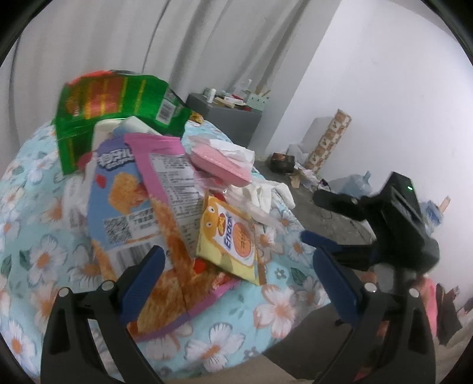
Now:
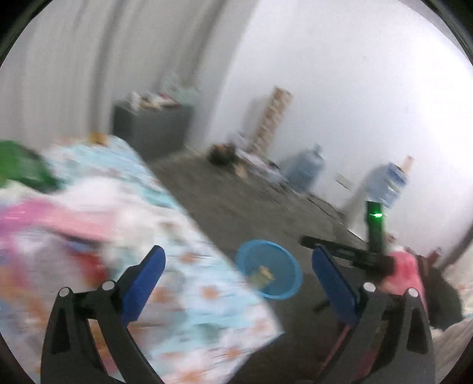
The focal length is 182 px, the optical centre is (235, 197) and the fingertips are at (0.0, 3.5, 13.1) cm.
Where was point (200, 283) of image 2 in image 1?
[292, 240]
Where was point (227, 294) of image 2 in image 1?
[309, 253]
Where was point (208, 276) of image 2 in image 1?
[297, 237]
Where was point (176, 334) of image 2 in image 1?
[277, 271]
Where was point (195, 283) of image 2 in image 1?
[290, 239]
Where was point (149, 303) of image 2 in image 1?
[258, 244]
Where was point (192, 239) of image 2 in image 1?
[285, 210]
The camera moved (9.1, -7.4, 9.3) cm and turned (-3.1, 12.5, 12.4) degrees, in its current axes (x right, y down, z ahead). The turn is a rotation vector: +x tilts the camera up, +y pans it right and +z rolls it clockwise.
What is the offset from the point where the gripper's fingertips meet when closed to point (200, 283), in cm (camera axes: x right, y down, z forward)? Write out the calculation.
In image 1: (292, 240)
Lens distortion: too large to triangulate
Depth ≈ 22.2 cm
Right of the camera ≈ -4.7 cm
Down from the camera ≈ 11.5 cm
Offset = (right, down, depth) - fingertips = (-4.7, 11.5, 22.2) - (0.0, 3.5, 13.1) = (-4.7, 8.0, 9.1) cm
Would the fingertips close on that exact spot? no
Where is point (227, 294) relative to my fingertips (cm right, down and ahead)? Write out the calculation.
In image 1: (309, 253)
Lens distortion: too large to triangulate
Depth ≈ 22.5 cm
Right of the camera ≈ -1.0 cm
Down from the camera ≈ 13.3 cm
Offset = (right, down, depth) - fingertips = (-1.0, 13.3, 22.5) - (0.0, 3.5, 13.1) = (-1.0, 9.8, 9.4) cm
Would the fingertips close on that exact spot? no
